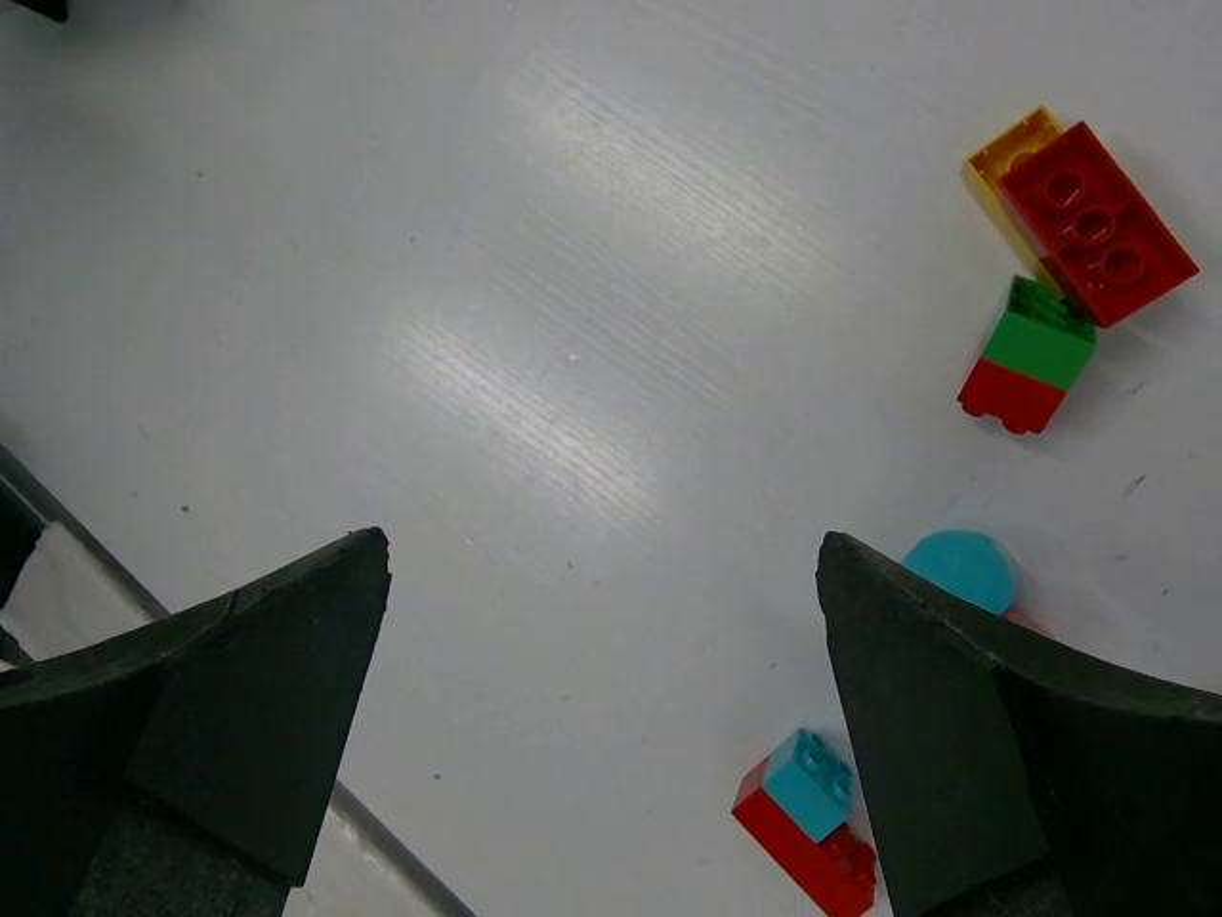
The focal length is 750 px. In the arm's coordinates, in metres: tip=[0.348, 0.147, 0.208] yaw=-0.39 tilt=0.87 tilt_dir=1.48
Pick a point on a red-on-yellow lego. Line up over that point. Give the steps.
Red-on-yellow lego: pixel (1089, 218)
Going straight down, the gripper lands at: (764, 473)
Error right in the picture ≈ 0.116 m
Error up in the picture ≈ 0.094 m
Picture right, in the arm's axes = (cos(yaw), sin(yaw)) = (cos(-0.39), sin(-0.39)) = (0.925, -0.380)
Picture up, in the arm's axes = (-sin(yaw), cos(yaw)) = (0.380, 0.925)
Move = error right · picture right + error up · picture up = 0.116 · (0.925, -0.380) + 0.094 · (0.380, 0.925) = (0.143, 0.043) m
Goal = tip + move = (0.348, 0.147) + (0.143, 0.043) = (0.491, 0.190) m
Length of the move = √(0.143² + 0.043²) = 0.149 m
Lined up before moving (within 0.02 m)? 0.149 ≥ 0.02, so no
